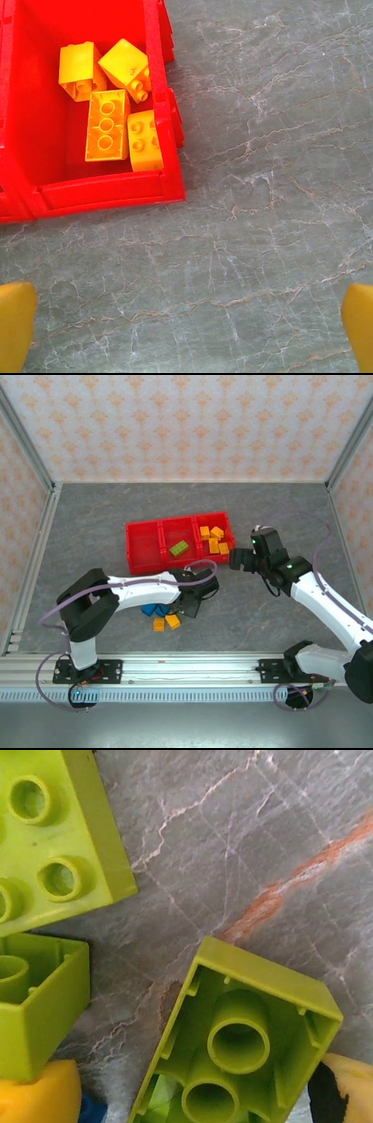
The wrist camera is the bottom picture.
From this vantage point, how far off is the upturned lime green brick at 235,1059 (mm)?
83 mm

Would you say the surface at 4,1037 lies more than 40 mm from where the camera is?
yes

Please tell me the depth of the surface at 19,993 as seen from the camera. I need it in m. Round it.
0.08 m

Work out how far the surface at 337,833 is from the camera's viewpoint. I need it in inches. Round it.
3 in

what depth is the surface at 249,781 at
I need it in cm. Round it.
9 cm

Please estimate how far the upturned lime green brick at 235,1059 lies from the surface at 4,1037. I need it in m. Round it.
0.05 m

